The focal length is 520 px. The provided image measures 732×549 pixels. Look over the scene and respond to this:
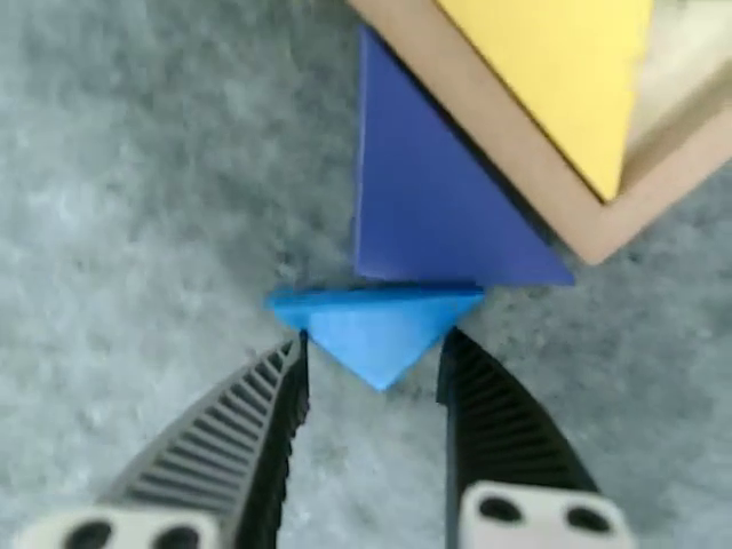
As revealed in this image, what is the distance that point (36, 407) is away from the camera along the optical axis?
14.4cm

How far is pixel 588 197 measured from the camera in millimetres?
108

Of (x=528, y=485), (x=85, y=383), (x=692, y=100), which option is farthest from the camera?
(x=85, y=383)

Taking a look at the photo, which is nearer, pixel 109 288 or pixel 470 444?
pixel 470 444

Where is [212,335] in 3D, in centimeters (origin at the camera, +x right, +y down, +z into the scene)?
(-3.6, 1.7, 13.5)

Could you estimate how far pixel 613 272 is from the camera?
12.3cm

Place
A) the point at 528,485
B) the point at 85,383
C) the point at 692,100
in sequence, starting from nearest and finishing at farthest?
the point at 528,485
the point at 692,100
the point at 85,383

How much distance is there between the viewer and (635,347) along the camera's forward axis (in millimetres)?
134

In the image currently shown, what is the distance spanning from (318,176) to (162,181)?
1.35 inches

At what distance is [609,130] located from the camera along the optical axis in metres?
0.101

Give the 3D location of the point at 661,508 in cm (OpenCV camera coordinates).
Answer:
(10.0, 7.7, 16.9)

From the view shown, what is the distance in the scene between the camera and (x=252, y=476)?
83mm

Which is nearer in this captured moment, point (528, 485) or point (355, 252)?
point (528, 485)

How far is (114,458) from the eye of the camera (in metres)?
0.153

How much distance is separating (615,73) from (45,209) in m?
0.123

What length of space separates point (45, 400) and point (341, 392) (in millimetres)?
81

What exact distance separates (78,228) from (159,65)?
42mm

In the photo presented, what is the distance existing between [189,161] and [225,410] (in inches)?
2.10

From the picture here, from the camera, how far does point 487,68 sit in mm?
96

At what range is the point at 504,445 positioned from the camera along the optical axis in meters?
0.088

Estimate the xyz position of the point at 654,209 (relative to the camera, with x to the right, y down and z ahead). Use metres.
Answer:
(0.063, -0.013, 0.109)

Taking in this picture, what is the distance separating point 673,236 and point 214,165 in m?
0.104

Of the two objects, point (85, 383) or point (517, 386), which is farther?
point (85, 383)
